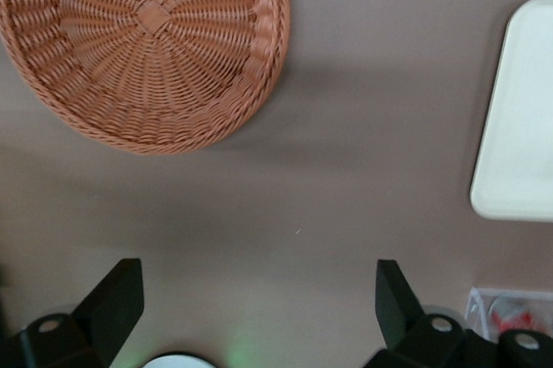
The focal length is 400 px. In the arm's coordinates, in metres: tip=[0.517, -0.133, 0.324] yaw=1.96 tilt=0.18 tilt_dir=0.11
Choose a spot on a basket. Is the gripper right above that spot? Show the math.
Basket: pixel (141, 15)
Where the gripper would land: (293, 92)
Error right in the picture ≈ -0.163 m
Error up in the picture ≈ 0.090 m
Picture right, in the arm's axes = (cos(yaw), sin(yaw)) = (cos(1.96), sin(1.96)) = (-0.379, 0.925)
Picture up, in the arm's axes = (-sin(yaw), cos(yaw)) = (-0.925, -0.379)
Move = error right · picture right + error up · picture up = -0.163 · (-0.379, 0.925) + 0.090 · (-0.925, -0.379) = (-0.021, -0.185) m
Goal = tip + move = (0.517, -0.133) + (-0.021, -0.185) = (0.496, -0.318) m
Length of the move = √((-0.021)² + (-0.185)²) = 0.186 m
Lined up (within 0.02 m)? 0.186 ≥ 0.02, so no
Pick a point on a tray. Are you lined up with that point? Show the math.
Tray: pixel (545, 111)
Where the gripper would land: (293, 92)
Error right in the picture ≈ 0.296 m
Error up in the picture ≈ -0.023 m
Picture right, in the arm's axes = (cos(yaw), sin(yaw)) = (cos(1.96), sin(1.96)) = (-0.379, 0.925)
Picture up, in the arm's axes = (-sin(yaw), cos(yaw)) = (-0.925, -0.379)
Move = error right · picture right + error up · picture up = 0.296 · (-0.379, 0.925) + (-0.023) · (-0.925, -0.379) = (-0.091, 0.283) m
Goal = tip + move = (0.517, -0.133) + (-0.091, 0.283) = (0.426, 0.150) m
Length of the move = √((-0.091)² + 0.283²) = 0.297 m
Lined up (within 0.02 m)? 0.297 ≥ 0.02, so no
